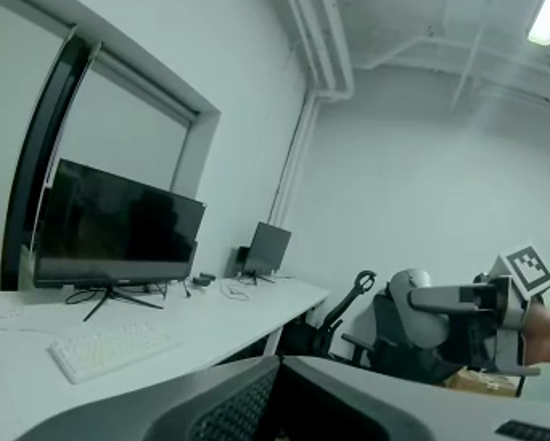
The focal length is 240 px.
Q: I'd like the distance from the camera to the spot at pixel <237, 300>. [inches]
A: about 49.8 in
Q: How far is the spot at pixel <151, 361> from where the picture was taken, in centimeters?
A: about 54.9 cm
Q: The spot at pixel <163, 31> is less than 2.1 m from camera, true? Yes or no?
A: yes
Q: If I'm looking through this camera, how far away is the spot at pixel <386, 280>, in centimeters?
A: about 206.9 cm
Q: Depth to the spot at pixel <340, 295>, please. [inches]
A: about 86.7 in
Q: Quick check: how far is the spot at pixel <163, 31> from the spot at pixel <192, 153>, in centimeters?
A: about 65.9 cm
